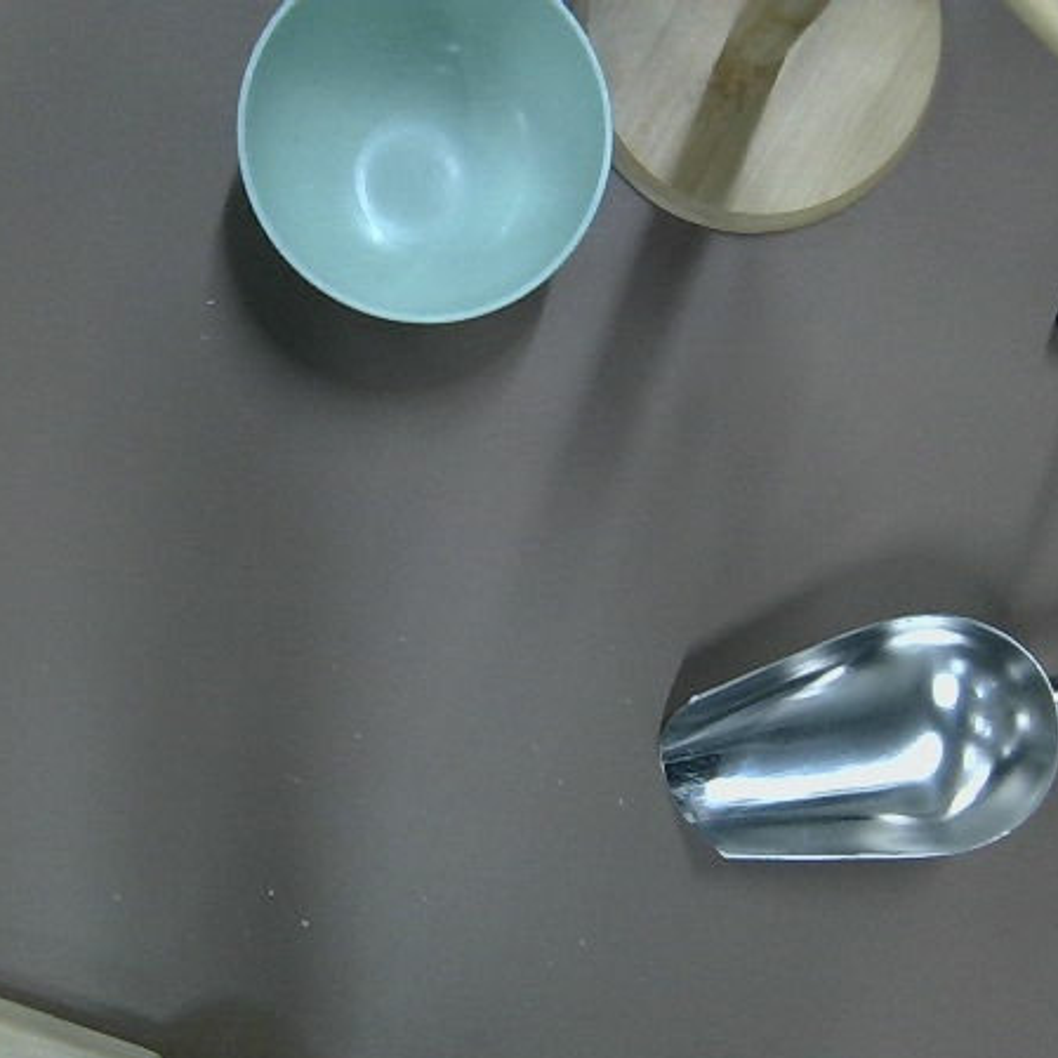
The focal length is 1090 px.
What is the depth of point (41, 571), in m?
0.450
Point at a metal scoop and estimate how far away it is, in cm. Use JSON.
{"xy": [906, 736], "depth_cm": 43.7}
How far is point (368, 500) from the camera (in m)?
0.452
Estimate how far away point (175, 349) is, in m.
0.447
